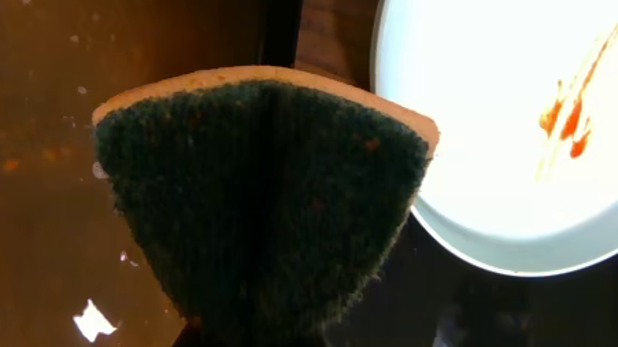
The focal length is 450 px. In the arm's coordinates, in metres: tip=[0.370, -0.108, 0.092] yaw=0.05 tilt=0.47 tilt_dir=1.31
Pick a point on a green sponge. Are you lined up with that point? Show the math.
Green sponge: pixel (265, 161)
Where the gripper would land: (247, 303)
Gap right in the picture ≈ -0.001 m
Gap up in the picture ≈ 0.032 m
Picture right, in the arm's axes = (cos(yaw), sin(yaw)) = (cos(0.05), sin(0.05)) = (0.999, 0.050)
Picture up, in the arm's axes = (-sin(yaw), cos(yaw)) = (-0.050, 0.999)
Move = gap right × picture right + gap up × picture up = -0.001 × (0.999, 0.050) + 0.032 × (-0.050, 0.999) = (-0.003, 0.032) m
Goal = tip + move = (0.370, -0.108) + (-0.003, 0.032) = (0.367, -0.076) m
Distance to move = √((-0.003)² + 0.032²) = 0.032 m
Lined up (within 0.02 m)? 0.032 ≥ 0.02, so no
